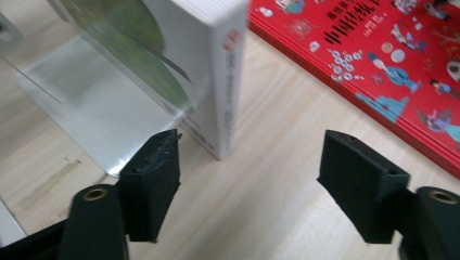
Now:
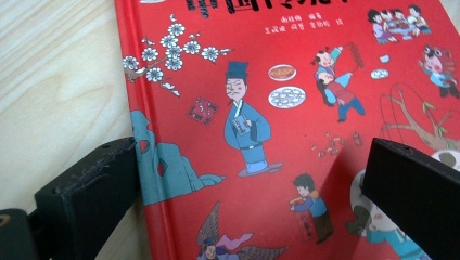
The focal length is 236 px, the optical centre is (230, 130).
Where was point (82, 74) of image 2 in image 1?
[264, 57]
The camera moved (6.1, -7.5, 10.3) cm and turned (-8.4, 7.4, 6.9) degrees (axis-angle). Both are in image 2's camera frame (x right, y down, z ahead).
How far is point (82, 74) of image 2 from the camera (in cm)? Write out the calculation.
In image 1: (264, 57)
Lens distortion: small
Without the rotation = (264, 57) rotated by (8.4, -7.4, -6.9) degrees = (223, 16)
Disparity in x = 223 - 82 = 141 px
Pixels from centre = 223 - 230 = -7 px
Depth = (focal length * move right - pixels from centre * move ahead) / disparity = (236 * 6.1 - (-7) * 10.3) / 141 = (1439.6 - (-72.1)) / 141 = 1511.7 / 141 = 10.7 cm
